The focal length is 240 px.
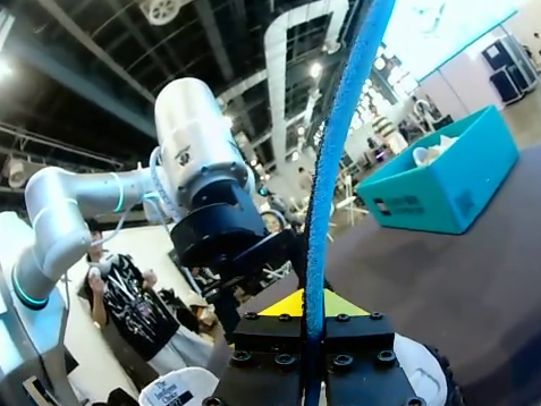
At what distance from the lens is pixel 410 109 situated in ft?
18.06

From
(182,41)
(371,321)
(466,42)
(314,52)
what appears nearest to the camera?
(371,321)

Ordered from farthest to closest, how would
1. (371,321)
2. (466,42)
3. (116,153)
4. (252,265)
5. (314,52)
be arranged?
(314,52), (116,153), (466,42), (252,265), (371,321)

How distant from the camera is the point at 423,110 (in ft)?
16.90

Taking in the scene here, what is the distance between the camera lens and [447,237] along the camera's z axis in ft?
1.12

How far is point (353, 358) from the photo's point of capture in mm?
63

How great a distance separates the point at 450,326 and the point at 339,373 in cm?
23.6

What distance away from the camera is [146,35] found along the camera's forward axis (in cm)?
365.9

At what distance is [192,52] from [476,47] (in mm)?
6506

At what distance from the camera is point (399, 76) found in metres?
5.25

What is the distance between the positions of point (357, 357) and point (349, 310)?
0.081ft

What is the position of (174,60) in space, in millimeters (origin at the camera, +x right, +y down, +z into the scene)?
(-2442, -3283, 4611)

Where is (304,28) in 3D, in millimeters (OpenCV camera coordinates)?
(656, -4521, 4972)

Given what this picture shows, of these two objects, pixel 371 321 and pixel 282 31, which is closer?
pixel 371 321

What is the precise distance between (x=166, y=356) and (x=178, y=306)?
2130 mm

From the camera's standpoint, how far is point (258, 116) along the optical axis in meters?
7.31

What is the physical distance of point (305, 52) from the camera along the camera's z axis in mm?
5720

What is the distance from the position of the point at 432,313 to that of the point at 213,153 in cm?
32.8

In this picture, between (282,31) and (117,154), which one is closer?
(282,31)

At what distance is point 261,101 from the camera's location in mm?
6874

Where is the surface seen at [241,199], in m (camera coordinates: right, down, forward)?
(-0.030, -0.004, 0.245)

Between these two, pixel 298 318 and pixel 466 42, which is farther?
pixel 466 42

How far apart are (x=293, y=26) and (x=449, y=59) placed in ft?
16.76
